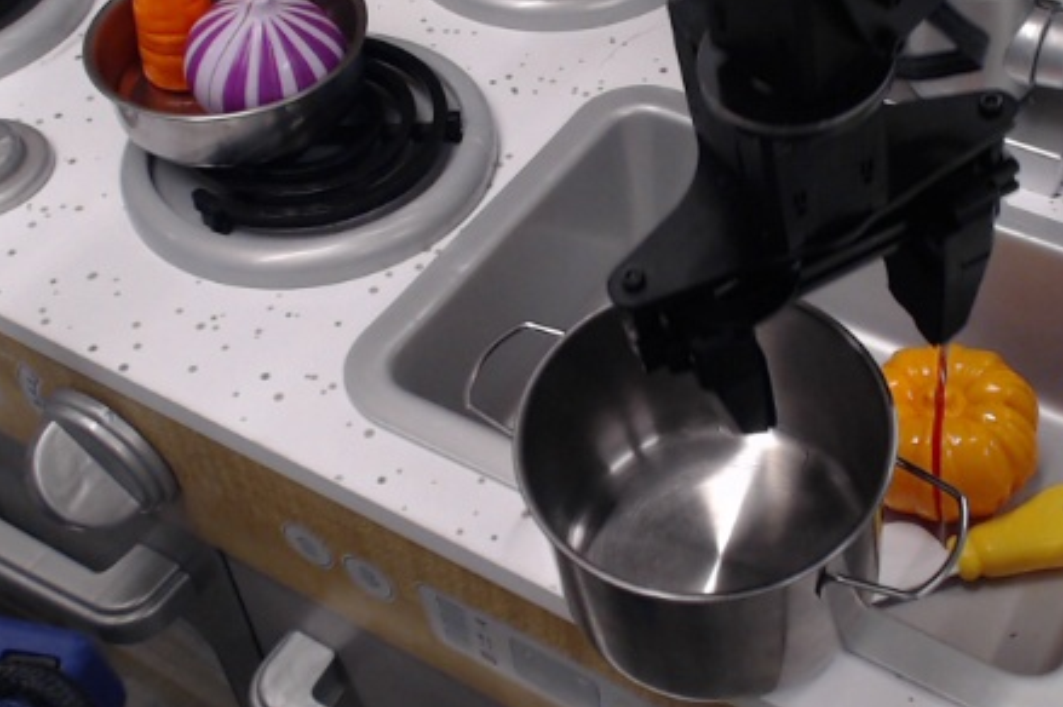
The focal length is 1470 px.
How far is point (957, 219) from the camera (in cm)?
33.8
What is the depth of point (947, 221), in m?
0.34
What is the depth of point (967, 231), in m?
0.34
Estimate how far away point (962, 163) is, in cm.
34.2
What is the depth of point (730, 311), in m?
0.34
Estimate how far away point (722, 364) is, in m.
0.34
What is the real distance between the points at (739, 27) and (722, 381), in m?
0.09
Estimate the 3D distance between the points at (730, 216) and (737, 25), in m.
0.06
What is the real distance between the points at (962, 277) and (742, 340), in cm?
6.1
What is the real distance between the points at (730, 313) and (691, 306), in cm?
1.1
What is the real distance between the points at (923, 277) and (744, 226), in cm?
6.3
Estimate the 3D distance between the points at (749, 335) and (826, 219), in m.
0.03
